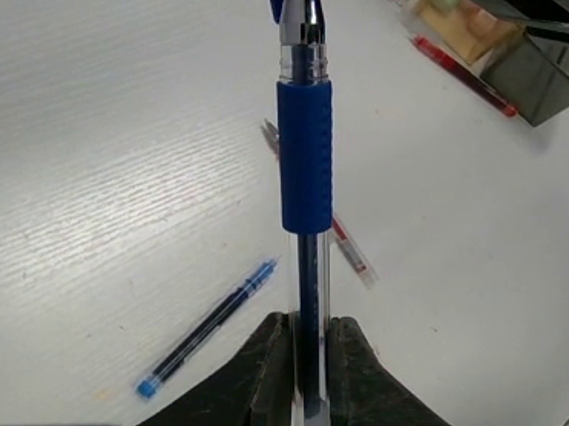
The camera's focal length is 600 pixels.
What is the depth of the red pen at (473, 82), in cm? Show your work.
Physical size: about 11.7 cm
Endpoints: (415, 37), (516, 116)
Size in pixels = sqrt((516 - 415)^2 + (116 - 37)^2) = 128 px
Distance from the camera = focal length * physical size / size in pixels = 600 * 11.7 / 128 = 54.8 cm
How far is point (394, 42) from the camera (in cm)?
50.7
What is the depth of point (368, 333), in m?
0.409
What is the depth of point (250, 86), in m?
0.425
